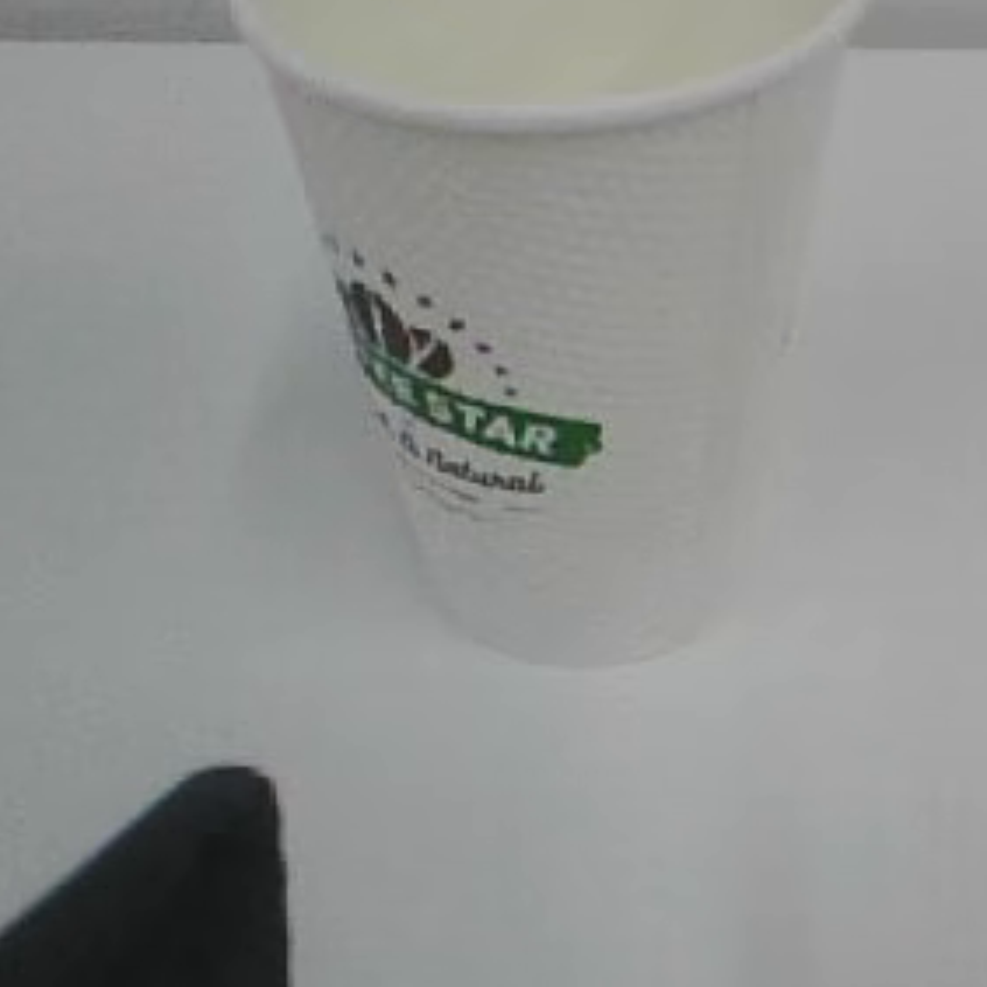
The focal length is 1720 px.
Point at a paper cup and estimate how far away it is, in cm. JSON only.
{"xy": [554, 239], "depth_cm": 22.0}
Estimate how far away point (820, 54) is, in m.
0.221
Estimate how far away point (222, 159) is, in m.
0.409
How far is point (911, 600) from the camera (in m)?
0.300
